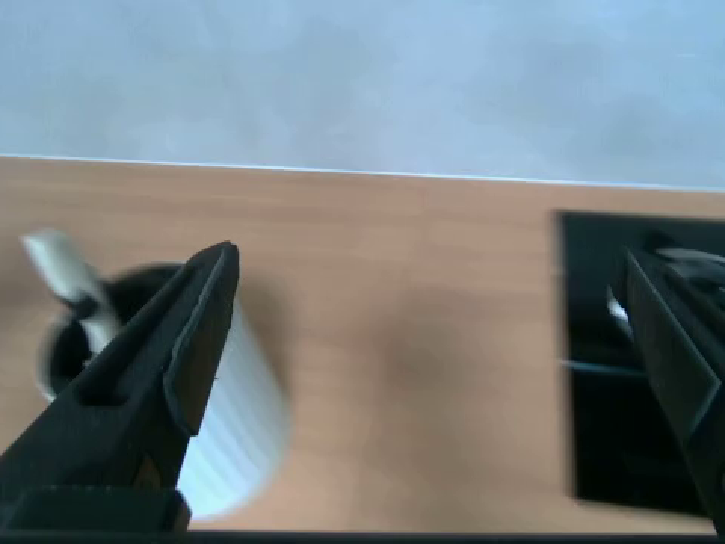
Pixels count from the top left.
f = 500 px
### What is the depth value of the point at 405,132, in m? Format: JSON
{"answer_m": 0.761}

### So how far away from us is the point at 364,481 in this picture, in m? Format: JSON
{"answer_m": 0.490}

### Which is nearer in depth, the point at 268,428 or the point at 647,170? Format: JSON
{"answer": "point at 268,428"}

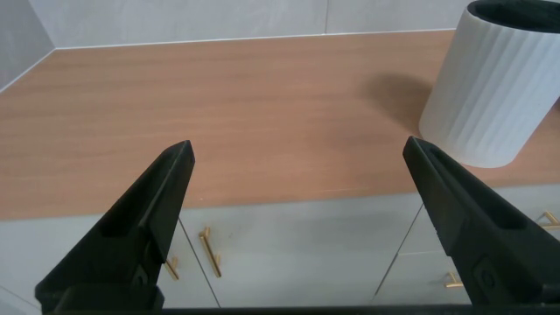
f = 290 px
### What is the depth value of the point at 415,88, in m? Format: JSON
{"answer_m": 0.599}

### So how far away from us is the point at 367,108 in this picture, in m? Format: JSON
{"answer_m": 0.549}

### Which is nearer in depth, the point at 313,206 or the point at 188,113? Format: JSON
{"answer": "point at 313,206"}

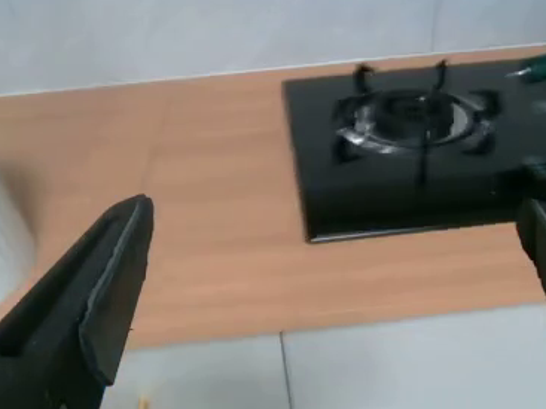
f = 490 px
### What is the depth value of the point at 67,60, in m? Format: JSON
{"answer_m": 0.872}

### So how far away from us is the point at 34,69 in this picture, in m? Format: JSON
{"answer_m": 0.877}

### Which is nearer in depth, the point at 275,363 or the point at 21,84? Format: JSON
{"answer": "point at 275,363"}

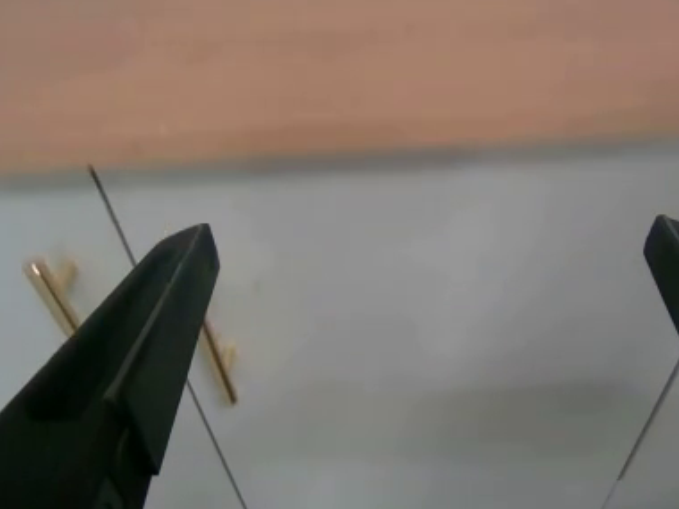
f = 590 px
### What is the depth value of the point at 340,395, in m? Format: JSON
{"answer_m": 0.499}

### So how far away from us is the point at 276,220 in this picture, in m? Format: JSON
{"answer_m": 0.343}

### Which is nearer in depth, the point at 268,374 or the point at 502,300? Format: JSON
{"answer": "point at 502,300"}

